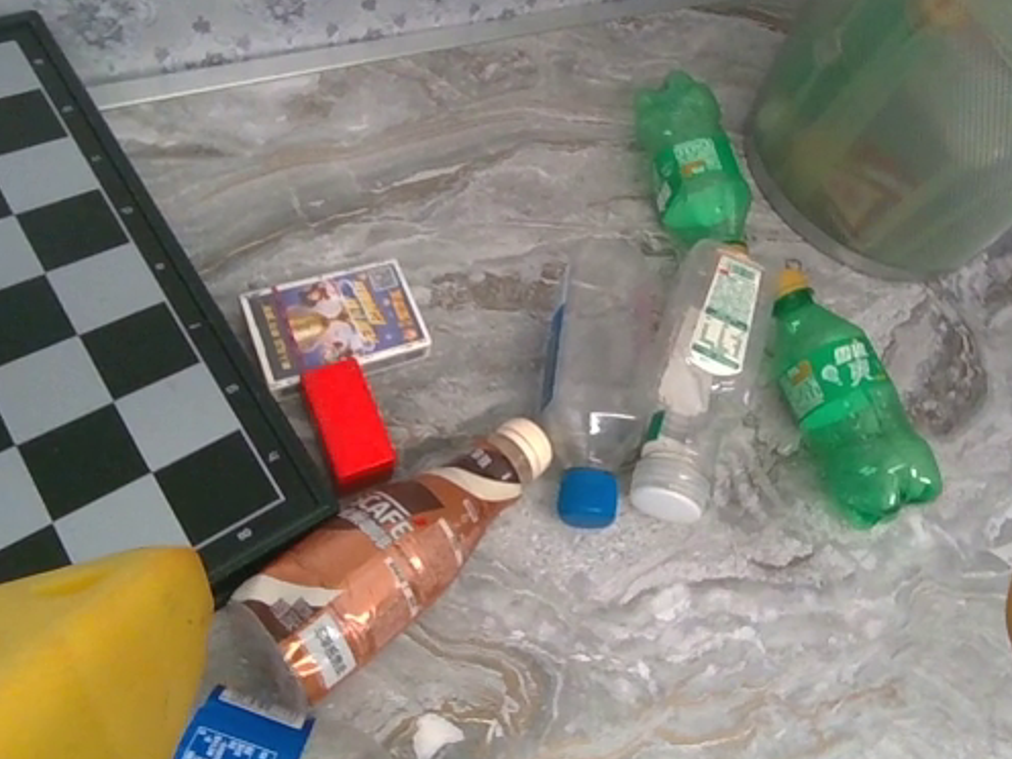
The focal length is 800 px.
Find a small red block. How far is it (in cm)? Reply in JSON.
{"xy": [349, 421], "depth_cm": 39.5}
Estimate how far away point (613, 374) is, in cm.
42.8
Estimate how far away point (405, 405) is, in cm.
44.0
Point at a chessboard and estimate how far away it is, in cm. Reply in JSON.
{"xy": [74, 309], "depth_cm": 37.7}
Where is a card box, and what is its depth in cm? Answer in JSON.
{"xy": [335, 319], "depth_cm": 43.6}
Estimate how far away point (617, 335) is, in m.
0.44
